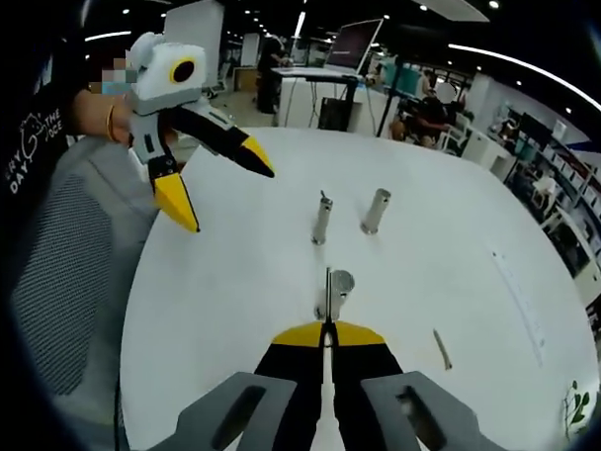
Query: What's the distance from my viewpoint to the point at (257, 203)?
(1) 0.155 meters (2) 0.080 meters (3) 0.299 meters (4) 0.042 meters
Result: 3
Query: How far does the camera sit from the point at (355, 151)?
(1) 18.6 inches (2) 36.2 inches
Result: 1
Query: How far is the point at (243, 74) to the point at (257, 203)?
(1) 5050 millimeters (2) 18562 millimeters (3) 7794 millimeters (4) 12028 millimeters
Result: 1
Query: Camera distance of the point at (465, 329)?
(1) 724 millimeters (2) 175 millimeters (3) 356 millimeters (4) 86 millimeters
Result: 2
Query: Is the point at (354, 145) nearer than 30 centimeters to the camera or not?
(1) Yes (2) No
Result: 2
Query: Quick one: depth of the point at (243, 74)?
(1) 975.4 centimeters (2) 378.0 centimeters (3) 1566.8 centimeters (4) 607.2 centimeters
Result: 2
